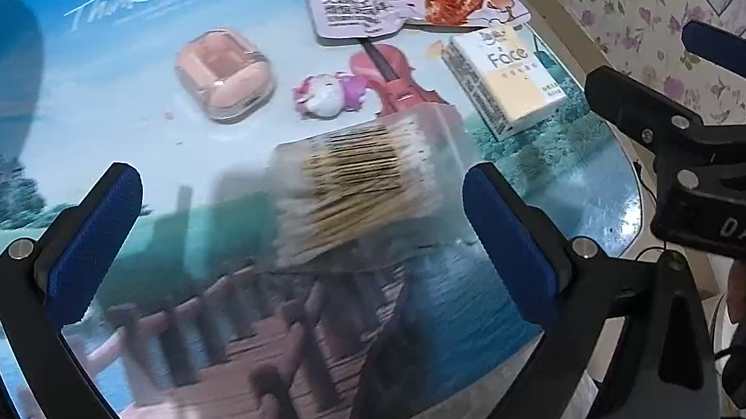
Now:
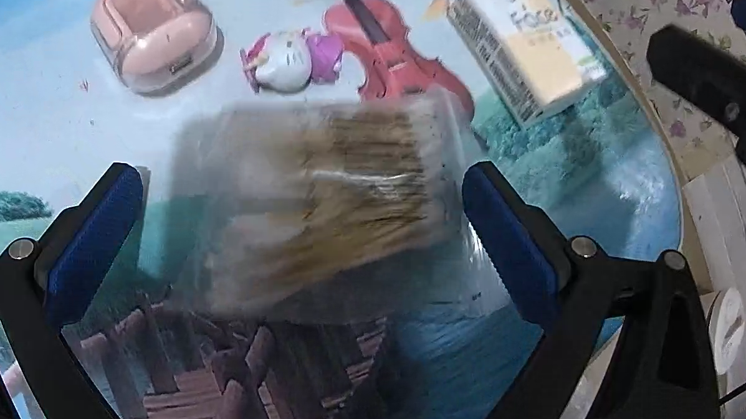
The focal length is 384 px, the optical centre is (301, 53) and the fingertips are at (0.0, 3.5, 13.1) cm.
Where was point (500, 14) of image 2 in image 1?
[481, 55]
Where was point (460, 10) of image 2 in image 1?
[451, 53]
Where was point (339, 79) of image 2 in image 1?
[363, 107]
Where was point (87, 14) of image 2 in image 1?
[168, 60]
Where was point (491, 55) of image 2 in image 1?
[474, 86]
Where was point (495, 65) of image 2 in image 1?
[477, 93]
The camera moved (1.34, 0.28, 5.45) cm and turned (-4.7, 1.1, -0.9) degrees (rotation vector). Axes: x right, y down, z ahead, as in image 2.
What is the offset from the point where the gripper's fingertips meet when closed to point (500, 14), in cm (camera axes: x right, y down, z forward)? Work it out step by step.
Same point in image 1: (481, 55)
Lens distortion: too large to triangulate
Depth by eye ~ 14.1 cm
Right of the camera ~ 8.1 cm
Down from the camera ~ -1.6 cm
From the fingertips = (right, down, depth) - fingertips = (8.1, -1.6, 14.1) - (0.0, 3.5, 13.1) = (8.1, -5.1, 1.0) cm
Is that point where the fingertips would close? no
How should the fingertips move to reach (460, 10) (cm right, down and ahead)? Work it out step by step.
Same point in image 1: (451, 53)
Lens distortion: small
Corrected for the turn = (451, 53) rotated by (4.7, -1.1, 0.9) degrees = (443, 24)
Shift in x = 443 - 460 = -17 px
Pixels from centre = 443 - 301 = 142 px
Depth = (focal length * move right - pixels from centre * move ahead) / shift = (384 * 1.34 - 142 * 5.45) / (-17) = (514.56 - 773.9) / (-17) = -259.34 / (-17) = 15.3 cm
Right of the camera ~ 6.7 cm
Down from the camera ~ -1.8 cm
From the fingertips = (right, down, depth) - fingertips = (6.7, -1.8, 15.3) - (0.0, 3.5, 13.1) = (6.7, -5.3, 2.2) cm
Is that point where the fingertips would close? no
